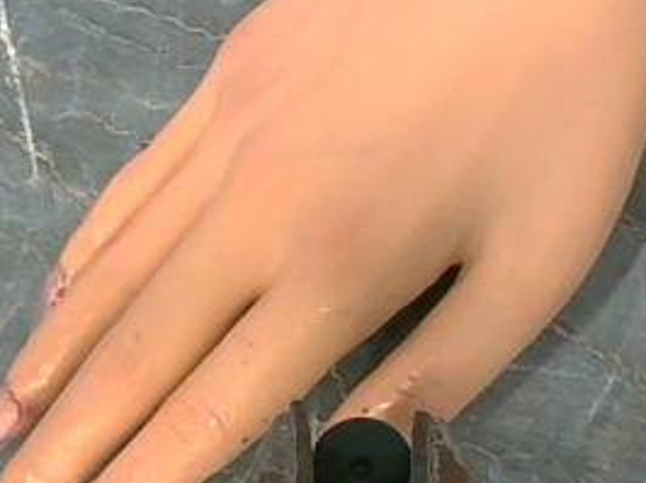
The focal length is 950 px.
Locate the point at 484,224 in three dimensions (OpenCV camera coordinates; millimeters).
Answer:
(28, -3, 165)

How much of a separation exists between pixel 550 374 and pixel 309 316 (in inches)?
1.92

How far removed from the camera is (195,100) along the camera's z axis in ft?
0.65

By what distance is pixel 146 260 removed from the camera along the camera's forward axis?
191 mm

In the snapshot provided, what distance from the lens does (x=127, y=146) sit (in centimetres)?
22.3

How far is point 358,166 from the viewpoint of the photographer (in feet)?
0.55

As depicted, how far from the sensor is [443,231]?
166 millimetres

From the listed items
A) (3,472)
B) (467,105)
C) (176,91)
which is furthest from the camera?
(176,91)

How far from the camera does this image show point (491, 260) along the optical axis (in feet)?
0.55

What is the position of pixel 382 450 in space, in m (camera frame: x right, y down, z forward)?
(0.008, 0.029, 0.128)

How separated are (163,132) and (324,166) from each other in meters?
0.05

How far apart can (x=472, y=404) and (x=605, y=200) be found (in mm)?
48

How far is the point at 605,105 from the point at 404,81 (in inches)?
1.37

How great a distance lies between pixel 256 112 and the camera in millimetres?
181

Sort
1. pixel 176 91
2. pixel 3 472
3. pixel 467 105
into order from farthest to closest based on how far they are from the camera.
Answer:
1. pixel 176 91
2. pixel 3 472
3. pixel 467 105

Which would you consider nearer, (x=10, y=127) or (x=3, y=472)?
(x=3, y=472)

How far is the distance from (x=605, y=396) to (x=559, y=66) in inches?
2.46

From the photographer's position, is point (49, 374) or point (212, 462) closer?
point (212, 462)

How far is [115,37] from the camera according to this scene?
0.755ft

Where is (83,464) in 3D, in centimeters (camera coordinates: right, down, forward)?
(-4.7, 4.4, 18.7)

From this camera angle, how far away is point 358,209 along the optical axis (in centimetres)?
16.7

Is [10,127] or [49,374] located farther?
[10,127]
